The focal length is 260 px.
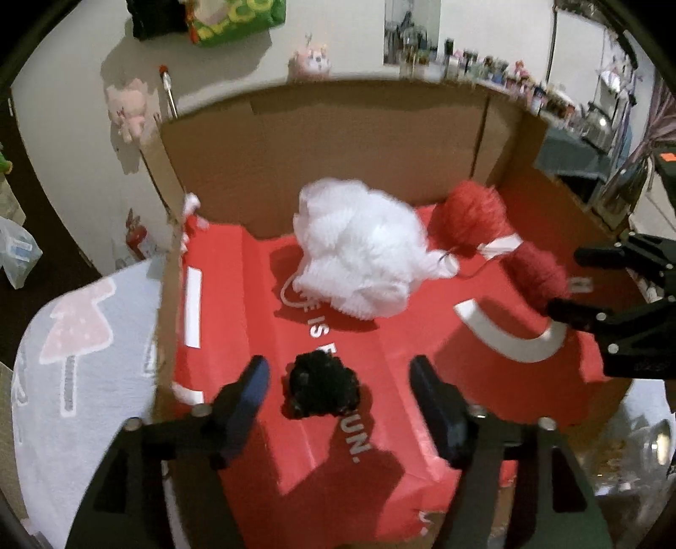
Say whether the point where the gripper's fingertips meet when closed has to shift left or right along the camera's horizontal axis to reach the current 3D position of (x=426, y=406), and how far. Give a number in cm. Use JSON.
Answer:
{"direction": "right", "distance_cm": 3.4}

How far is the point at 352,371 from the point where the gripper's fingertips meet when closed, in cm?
2.4

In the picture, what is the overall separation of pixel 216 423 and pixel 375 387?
106 millimetres

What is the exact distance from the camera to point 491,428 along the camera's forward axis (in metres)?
0.064

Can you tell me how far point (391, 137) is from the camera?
18.5cm

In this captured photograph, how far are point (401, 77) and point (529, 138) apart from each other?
17.3 cm

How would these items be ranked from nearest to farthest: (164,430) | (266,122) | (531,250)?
(164,430)
(266,122)
(531,250)

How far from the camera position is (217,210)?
0.189 meters

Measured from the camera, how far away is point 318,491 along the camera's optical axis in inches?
4.51

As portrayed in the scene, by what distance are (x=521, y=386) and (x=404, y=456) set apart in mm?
99

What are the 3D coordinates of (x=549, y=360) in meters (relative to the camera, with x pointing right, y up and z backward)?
(0.172, -0.055, -0.154)

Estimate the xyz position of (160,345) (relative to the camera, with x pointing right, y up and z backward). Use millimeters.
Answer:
(-85, -25, -100)

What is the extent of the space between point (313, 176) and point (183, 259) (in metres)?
0.120

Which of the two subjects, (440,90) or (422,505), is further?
(440,90)

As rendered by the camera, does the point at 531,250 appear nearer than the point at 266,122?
No

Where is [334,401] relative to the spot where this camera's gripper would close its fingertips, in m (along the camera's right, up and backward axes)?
(-0.002, -0.021, 0.005)

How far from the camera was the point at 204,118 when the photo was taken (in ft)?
0.421

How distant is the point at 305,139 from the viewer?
0.169 metres

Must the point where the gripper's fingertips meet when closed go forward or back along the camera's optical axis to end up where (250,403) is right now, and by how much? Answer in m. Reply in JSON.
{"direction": "back", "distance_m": 0.041}

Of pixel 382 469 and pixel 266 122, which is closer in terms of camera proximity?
pixel 382 469

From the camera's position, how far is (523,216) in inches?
9.48

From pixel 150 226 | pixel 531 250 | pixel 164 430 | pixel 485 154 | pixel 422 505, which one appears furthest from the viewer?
pixel 150 226

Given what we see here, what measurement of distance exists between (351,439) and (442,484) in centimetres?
6.4

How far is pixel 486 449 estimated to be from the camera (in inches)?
2.19

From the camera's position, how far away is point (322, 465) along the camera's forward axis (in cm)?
12.5

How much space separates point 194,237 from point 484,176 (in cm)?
29.8

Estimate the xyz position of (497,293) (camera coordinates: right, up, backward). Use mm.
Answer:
(137, 0, -194)
